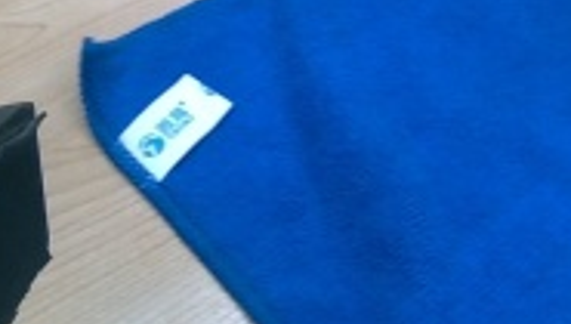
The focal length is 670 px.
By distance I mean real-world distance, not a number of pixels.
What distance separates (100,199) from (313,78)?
0.082m

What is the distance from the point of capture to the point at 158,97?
221 millimetres

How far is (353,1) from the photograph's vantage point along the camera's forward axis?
25.5cm

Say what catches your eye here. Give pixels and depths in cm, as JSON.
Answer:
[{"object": "small smooth white label", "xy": [174, 124], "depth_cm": 21.5}]

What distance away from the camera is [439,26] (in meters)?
0.252

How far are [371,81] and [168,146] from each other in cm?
7.4

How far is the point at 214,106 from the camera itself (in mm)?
222

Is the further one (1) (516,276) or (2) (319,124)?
(2) (319,124)

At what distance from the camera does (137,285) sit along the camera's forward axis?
0.189m

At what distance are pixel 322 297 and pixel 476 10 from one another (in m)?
0.134

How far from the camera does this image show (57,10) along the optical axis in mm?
240

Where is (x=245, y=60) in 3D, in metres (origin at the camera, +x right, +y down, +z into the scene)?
(-0.014, -0.036, 0.234)

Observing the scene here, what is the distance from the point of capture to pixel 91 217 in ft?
0.652

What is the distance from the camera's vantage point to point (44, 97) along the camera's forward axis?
22.0 cm

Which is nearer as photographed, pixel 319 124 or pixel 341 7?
pixel 319 124

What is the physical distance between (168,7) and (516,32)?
13.3cm

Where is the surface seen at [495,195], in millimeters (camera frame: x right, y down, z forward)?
(65, 10, 213)

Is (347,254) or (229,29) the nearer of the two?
(347,254)
